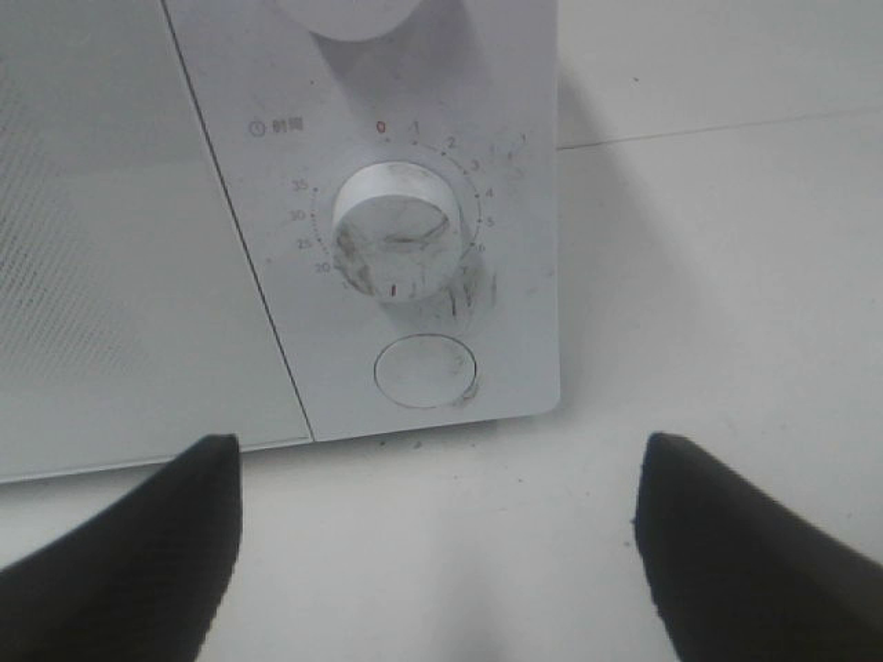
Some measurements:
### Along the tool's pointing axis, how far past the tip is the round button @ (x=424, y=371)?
11.4 centimeters.

